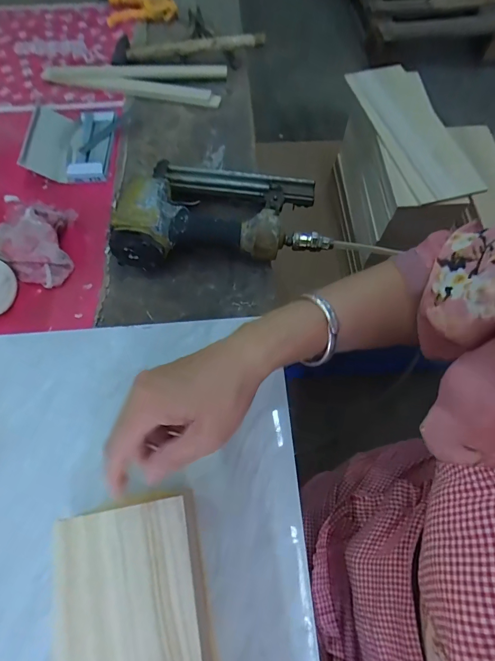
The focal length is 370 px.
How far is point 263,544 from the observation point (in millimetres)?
335

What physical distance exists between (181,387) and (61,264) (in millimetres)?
294

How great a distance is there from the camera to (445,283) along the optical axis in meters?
0.280

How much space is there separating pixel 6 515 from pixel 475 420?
40.1 cm

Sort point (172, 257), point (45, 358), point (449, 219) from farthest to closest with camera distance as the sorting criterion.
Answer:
point (449, 219) → point (172, 257) → point (45, 358)

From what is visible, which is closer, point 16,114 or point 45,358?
point 45,358

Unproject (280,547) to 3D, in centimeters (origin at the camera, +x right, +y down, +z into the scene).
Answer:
(2.9, 19.7, 33.5)

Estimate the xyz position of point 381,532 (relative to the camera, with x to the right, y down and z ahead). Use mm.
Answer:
(129, 194, 355)

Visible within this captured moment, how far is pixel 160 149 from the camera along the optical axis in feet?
1.791

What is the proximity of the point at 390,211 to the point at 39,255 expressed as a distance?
1.526 ft

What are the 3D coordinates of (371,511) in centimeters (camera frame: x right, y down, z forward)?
(13.1, 19.0, 38.9)

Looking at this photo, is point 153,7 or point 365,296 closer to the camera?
point 365,296

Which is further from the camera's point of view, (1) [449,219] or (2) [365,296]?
(1) [449,219]

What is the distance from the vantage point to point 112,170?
1.735 ft

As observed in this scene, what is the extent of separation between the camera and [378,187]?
583 mm

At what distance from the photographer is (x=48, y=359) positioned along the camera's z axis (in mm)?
400

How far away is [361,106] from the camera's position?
579 mm

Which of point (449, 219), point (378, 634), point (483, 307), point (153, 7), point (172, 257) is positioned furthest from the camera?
point (153, 7)

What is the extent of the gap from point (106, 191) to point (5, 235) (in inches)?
5.60

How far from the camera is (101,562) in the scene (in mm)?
277

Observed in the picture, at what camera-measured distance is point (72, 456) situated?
366 mm

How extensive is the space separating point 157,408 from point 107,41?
72.4cm

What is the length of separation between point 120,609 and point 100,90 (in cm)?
68.6
